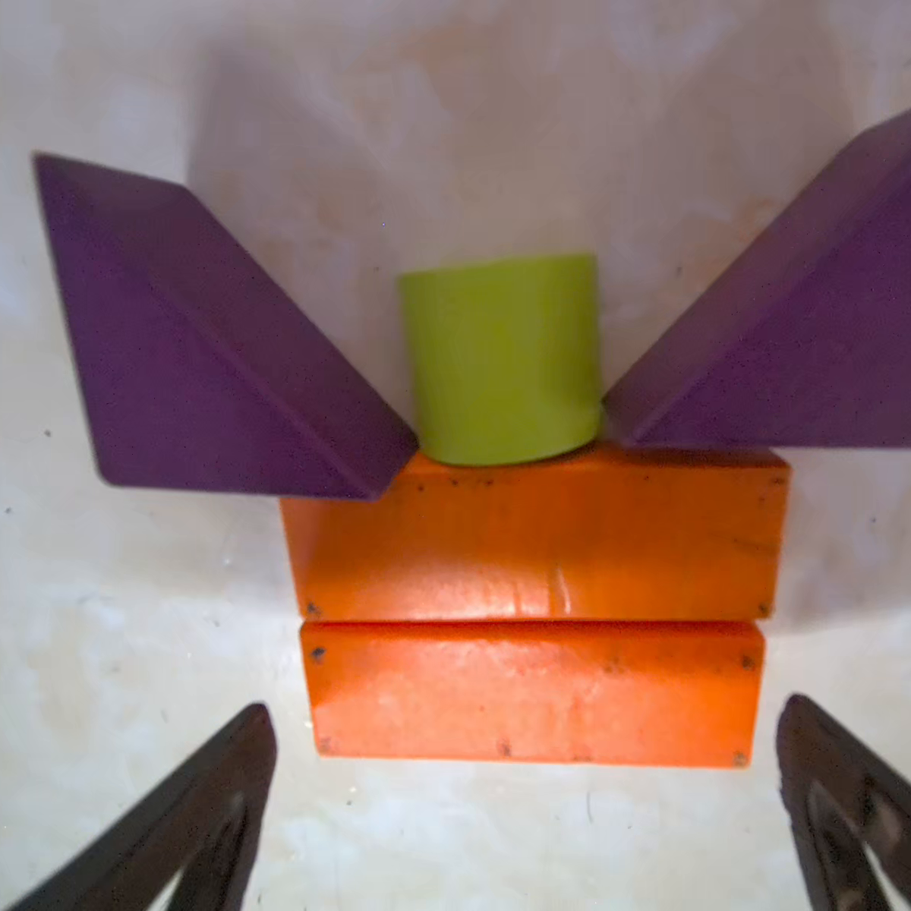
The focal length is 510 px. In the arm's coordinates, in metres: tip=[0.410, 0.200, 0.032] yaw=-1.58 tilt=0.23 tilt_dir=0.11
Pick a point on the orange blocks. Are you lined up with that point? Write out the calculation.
Orange blocks: pixel (534, 552)
Spot straight below the gripper: (517, 715)
Offset right in the image ≈ 0.003 m
Offset up in the image ≈ 0.033 m
Image right, in the arm's axes = (cos(yaw), sin(yaw)) = (cos(-1.58), sin(-1.58)) = (-0.009, -1.000)
Image up, in the arm's axes = (-sin(yaw), cos(yaw)) = (1.000, -0.009)
Move = offset right × image right + offset up × image up = 0.003 × (-0.009, -1.000) + 0.033 × (1.000, -0.009) = (0.033, -0.003) m
Goal = tip + move = (0.410, 0.200) + (0.033, -0.003) = (0.443, 0.197) m
Distance to move = √(0.033² + (-0.003)²) = 0.033 m
Lined up (within 0.02 m)? 0.033 ≥ 0.02, so no
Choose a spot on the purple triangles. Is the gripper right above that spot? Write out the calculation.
Purple triangles: pixel (193, 347)
Spot straight below the gripper: (517, 715)
Offset right in the image ≈ -0.044 m
Offset up in the image ≈ 0.068 m
Image right, in the arm's axes = (cos(yaw), sin(yaw)) = (cos(-1.58), sin(-1.58)) = (-0.009, -1.000)
Image up, in the arm's axes = (-sin(yaw), cos(yaw)) = (1.000, -0.009)
Move = offset right × image right + offset up × image up = -0.044 × (-0.009, -1.000) + 0.068 × (1.000, -0.009) = (0.068, 0.043) m
Goal = tip + move = (0.410, 0.200) + (0.068, 0.043) = (0.478, 0.243) m
Distance to move = √(0.068² + 0.043²) = 0.080 m
Lined up (within 0.02 m)? 0.080 ≥ 0.02, so no
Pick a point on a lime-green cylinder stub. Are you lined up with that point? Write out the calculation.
Lime-green cylinder stub: pixel (496, 358)
Spot straight below the gripper: (517, 715)
Offset right in the image ≈ -0.004 m
Offset up in the image ≈ 0.065 m
Image right, in the arm's axes = (cos(yaw), sin(yaw)) = (cos(-1.58), sin(-1.58)) = (-0.009, -1.000)
Image up, in the arm's axes = (-sin(yaw), cos(yaw)) = (1.000, -0.009)
Move = offset right × image right + offset up × image up = -0.004 × (-0.009, -1.000) + 0.065 × (1.000, -0.009) = (0.065, 0.003) m
Goal = tip + move = (0.410, 0.200) + (0.065, 0.003) = (0.475, 0.203) m
Distance to move = √(0.065² + 0.003²) = 0.065 m
Lined up (within 0.02 m)? 0.065 ≥ 0.02, so no
